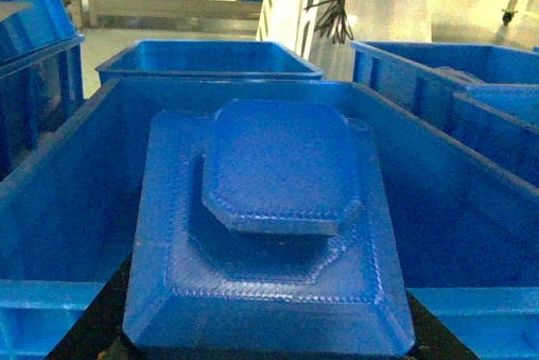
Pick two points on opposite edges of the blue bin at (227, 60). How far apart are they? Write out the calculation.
Real size ≈ 33.0 cm
Opposite edges: (105, 62), (302, 59)
Size in the image = sqrt((302 - 105)^2 + (62 - 59)^2) = 197 px
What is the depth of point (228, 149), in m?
0.065
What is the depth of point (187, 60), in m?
0.963
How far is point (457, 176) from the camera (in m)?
0.326
